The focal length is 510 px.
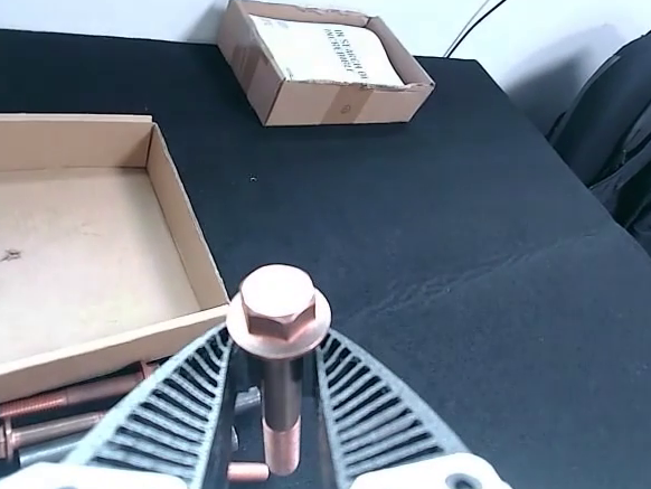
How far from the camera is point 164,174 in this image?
308 millimetres

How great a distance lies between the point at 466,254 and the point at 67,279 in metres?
0.320

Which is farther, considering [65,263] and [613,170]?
[613,170]

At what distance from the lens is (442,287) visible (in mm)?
413

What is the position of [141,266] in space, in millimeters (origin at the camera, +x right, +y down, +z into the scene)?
(-107, 13, 294)

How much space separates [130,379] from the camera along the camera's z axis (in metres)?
0.253

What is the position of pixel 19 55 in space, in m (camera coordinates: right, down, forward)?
(-0.212, -0.131, 0.350)

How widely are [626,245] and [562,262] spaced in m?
0.140

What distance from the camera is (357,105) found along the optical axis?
0.457 m

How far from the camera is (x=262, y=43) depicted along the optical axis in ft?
1.314

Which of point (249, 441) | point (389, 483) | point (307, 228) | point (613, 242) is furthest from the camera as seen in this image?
point (613, 242)

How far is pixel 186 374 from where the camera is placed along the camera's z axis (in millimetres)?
101

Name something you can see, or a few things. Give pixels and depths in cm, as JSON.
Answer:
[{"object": "copper bolt", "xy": [281, 320], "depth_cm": 10.4}, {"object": "dark backpack", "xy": [632, 130], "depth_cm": 71.3}, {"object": "box floor", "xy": [73, 244], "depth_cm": 28.5}]

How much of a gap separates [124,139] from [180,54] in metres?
0.154

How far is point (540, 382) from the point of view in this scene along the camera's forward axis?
401 mm

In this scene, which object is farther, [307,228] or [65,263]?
[307,228]

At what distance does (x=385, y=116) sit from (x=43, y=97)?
0.292m

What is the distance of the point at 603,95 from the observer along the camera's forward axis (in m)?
0.705
